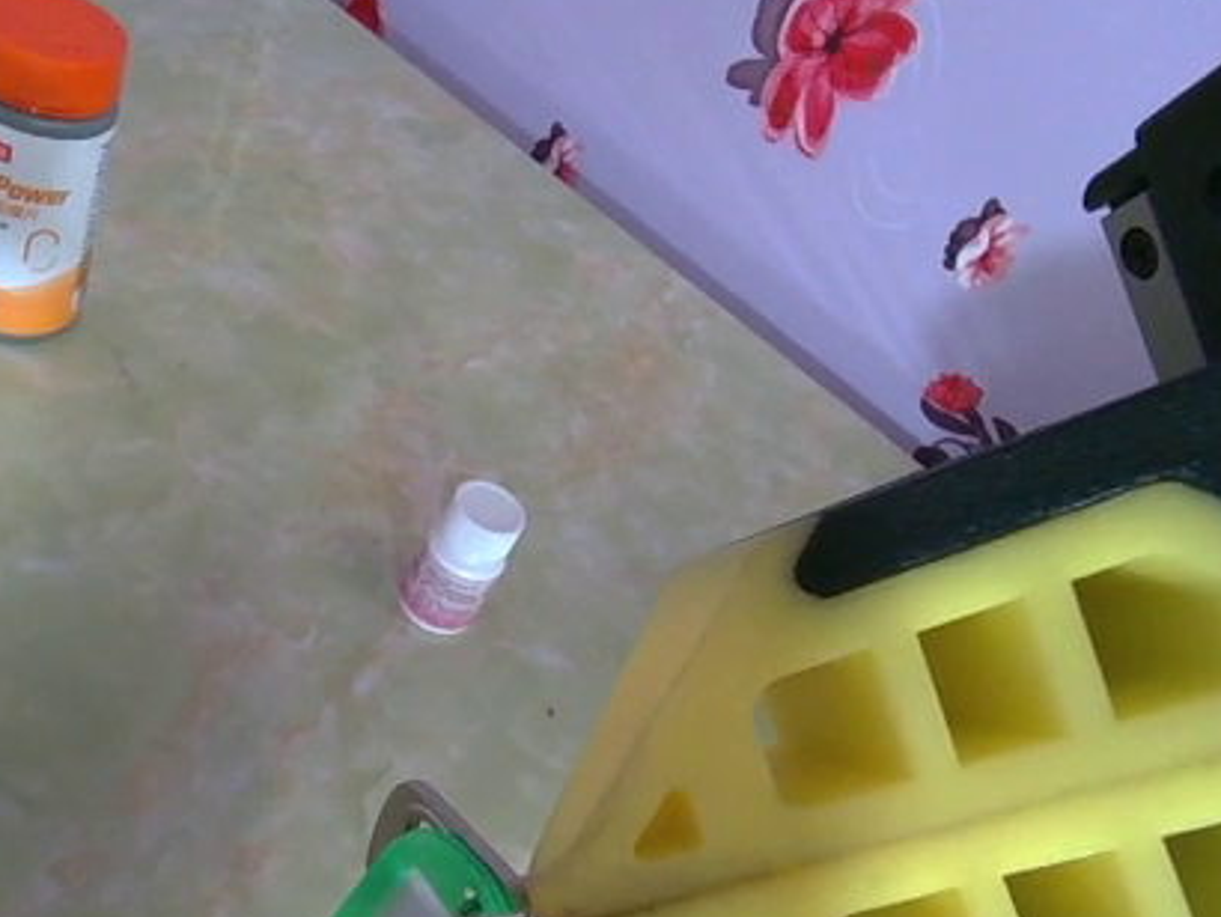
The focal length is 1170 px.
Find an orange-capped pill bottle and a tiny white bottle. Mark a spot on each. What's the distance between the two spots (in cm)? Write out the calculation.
Orange-capped pill bottle: pixel (34, 75), depth ≈ 35.0 cm
Tiny white bottle: pixel (472, 543), depth ≈ 38.3 cm
Gap in the image plane ≈ 19.2 cm
Depth gap = 38.3 - 35.0 = 3.3 cm
Straight-line distance = √(gap in the image plane² + depth gap²) = √(19.2² + 3.3²) = 19.5 cm
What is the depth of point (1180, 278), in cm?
11.6
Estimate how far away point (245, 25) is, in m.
0.667
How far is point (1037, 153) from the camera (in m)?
0.601
